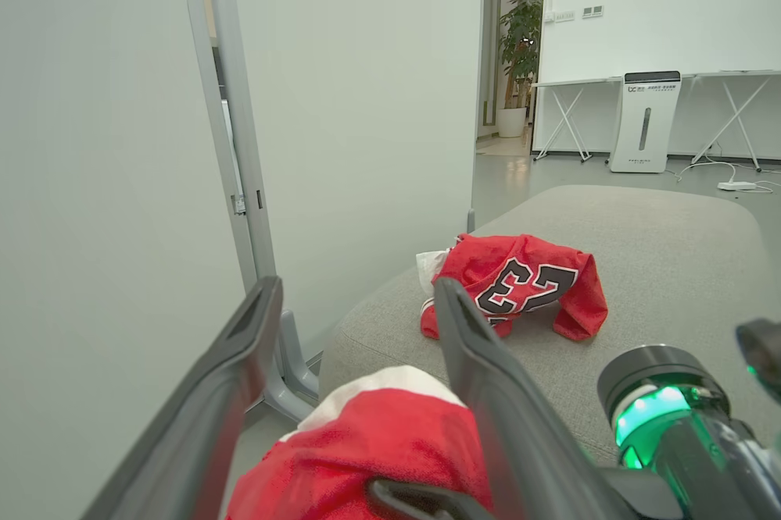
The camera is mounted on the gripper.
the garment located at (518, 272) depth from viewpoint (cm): 43.1
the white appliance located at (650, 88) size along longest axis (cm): 62.9
